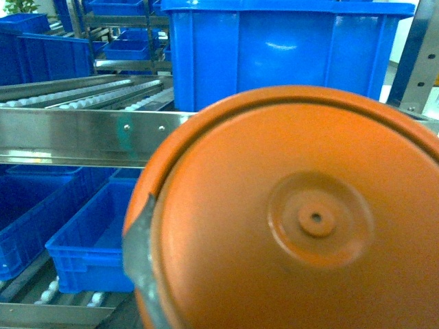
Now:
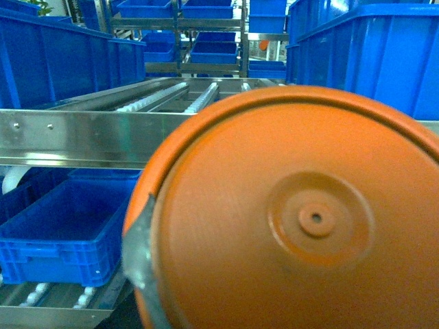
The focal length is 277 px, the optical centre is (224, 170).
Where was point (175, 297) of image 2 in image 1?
moved
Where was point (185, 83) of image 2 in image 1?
[128, 81]
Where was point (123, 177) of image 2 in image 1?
[59, 173]
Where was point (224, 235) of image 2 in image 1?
moved
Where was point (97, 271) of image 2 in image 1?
[4, 265]
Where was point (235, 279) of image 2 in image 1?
moved
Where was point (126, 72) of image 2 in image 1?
[57, 69]
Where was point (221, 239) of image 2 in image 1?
moved
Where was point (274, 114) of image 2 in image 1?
moved
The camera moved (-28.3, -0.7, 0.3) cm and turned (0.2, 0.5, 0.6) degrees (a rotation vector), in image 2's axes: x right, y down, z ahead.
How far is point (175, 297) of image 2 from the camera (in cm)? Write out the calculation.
Match in image 1: it moved, so can't triangulate
Depth by eye ≈ 8.6 cm
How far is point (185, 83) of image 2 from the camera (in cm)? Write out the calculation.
Match in image 1: (128, 81)
Lens distortion: small
Without the rotation = (128, 81) rotated by (-0.2, -0.5, -0.6) degrees = (124, 83)
Parallax in x = 124 − 185 = -61 px
Pixels from centre = 124 − 224 = -100 px
Depth = (focal length × move right − pixels from centre × move ahead) ÷ parallax = (277 × (-28.3) − (-100) × 0.3) ÷ (-61) = (-7839.1 − (-30)) ÷ (-61) = -7809.1 ÷ (-61) = 128.0 cm
